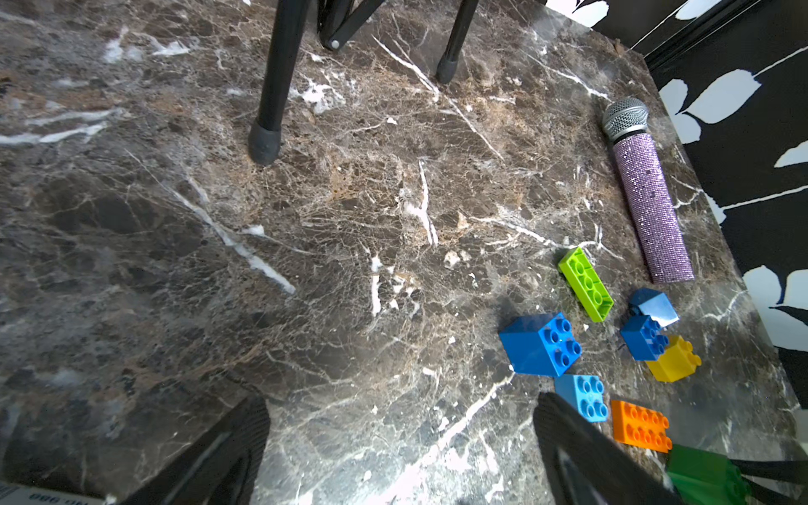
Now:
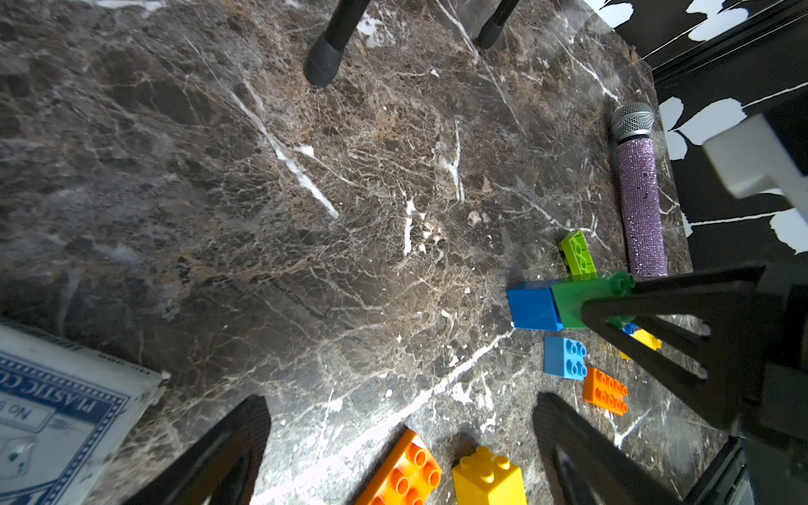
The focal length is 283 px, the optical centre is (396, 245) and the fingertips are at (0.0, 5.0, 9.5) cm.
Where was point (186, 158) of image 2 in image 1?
[129, 266]
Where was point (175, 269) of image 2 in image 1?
[119, 383]
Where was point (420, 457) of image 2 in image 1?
out of view
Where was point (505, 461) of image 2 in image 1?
out of view
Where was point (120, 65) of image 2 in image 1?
[61, 192]
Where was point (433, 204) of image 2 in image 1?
[402, 254]
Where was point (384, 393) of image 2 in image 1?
[362, 476]
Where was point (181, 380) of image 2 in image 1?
[128, 501]
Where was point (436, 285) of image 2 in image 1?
[413, 342]
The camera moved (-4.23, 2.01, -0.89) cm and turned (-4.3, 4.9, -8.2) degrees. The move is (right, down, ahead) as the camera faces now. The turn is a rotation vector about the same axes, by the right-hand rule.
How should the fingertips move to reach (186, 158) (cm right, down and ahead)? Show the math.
Match in image 1: (129, 266)
Lens distortion: small
Corrected for the turn = (129, 266) rotated by (4.3, -4.9, 8.2) degrees = (80, 202)
Disparity in x = 80 - 186 = -106 px
Pixels from centre = 80 - 396 = -316 px
Depth = (focal length * move right - pixels from centre * move ahead) / disparity = (283 * (-4.23) - (-316) * (-0.89)) / (-106) = (-1197.09 - 281.24) / (-106) = -1478.33 / (-106) = 13.9 cm
Right of the camera ~ -10.3 cm
Down from the camera ~ -4.0 cm
Offset = (right, down, depth) - fingertips = (-10.3, -4.0, 13.9) - (0.0, 5.0, 9.5) = (-10.3, -9.0, 4.4) cm
Would closing now pinch that exact spot? no
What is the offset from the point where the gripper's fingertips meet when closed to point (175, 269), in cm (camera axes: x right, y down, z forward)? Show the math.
Match in image 1: (119, 383)
Lens distortion: small
Corrected for the turn = (119, 383) rotated by (4.3, -4.9, 8.2) degrees = (60, 325)
Disparity in x = 60 - 175 = -115 px
Pixels from centre = 60 - 396 = -336 px
Depth = (focal length * move right - pixels from centre * move ahead) / disparity = (283 * (-4.23) - (-336) * (-0.89)) / (-115) = (-1197.09 - 299.04) / (-115) = -1496.13 / (-115) = 13.0 cm
Right of the camera = (x - centre x) * depth / focal length = (175 - 396) * 13.0 / 283 = -10.2 cm
Down from the camera = (y - centre y) * depth / focal length = (269 - 245) * 13.0 / 283 = 1.1 cm
Offset = (right, down, depth) - fingertips = (-10.2, 1.1, 13.0) - (0.0, 5.0, 9.5) = (-10.2, -3.9, 3.5) cm
Would closing now pinch that exact spot? no
